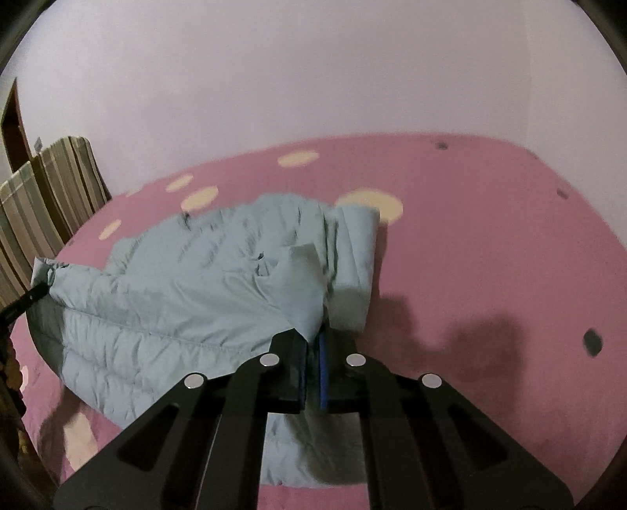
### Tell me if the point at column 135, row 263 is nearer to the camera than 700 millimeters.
yep

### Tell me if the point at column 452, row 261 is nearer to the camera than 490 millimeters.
yep

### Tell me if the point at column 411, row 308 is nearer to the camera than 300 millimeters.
yep

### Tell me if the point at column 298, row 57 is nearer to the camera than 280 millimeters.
nope

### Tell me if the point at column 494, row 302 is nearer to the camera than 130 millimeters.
nope

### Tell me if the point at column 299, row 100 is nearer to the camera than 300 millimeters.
nope

